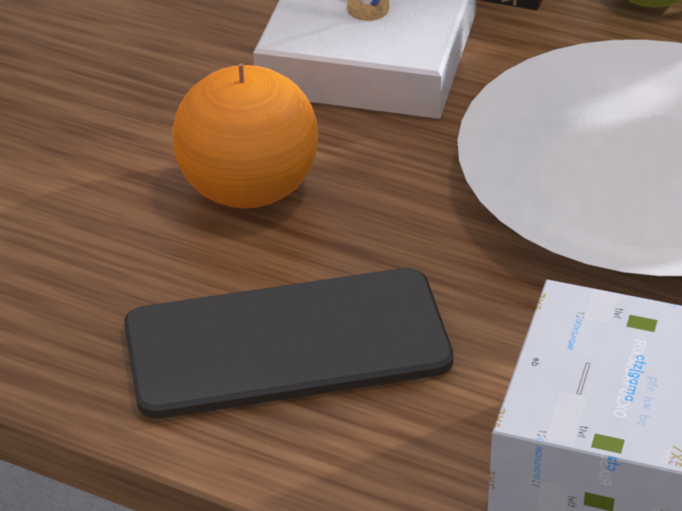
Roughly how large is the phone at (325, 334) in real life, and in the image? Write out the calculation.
Actual size ≈ 14.5 cm
Opposite edges: (131, 365), (440, 317)
Size in the image = √((440 − 131)² + (365 − 317)²) = 313 px
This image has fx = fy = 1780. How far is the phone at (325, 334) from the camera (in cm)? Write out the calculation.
Depth = focal length × actual size ÷ size in the image = 1780 × 14.5 ÷ 313 = 82.5 cm
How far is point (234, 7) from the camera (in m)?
1.049
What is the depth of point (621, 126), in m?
0.947
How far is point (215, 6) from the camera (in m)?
1.051
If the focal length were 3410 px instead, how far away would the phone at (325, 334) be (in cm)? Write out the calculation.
Depth = focal length × actual size ÷ size in the image = 3410 × 14.5 ÷ 313 = 158.0 cm
